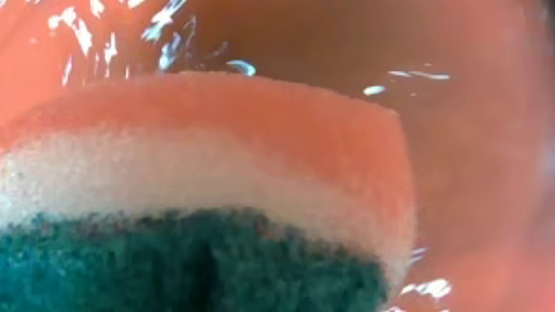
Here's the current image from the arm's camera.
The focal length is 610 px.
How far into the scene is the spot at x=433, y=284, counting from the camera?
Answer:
About 19.6 centimetres
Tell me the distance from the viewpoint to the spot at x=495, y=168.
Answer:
About 18.2 centimetres
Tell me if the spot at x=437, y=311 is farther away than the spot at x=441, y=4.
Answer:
Yep
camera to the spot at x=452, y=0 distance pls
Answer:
About 16.4 centimetres
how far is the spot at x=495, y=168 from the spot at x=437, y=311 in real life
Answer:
About 4.9 centimetres
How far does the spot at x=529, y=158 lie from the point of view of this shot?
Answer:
About 18.2 centimetres
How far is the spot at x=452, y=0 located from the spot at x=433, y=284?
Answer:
About 8.5 centimetres
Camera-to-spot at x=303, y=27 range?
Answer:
About 16.3 centimetres
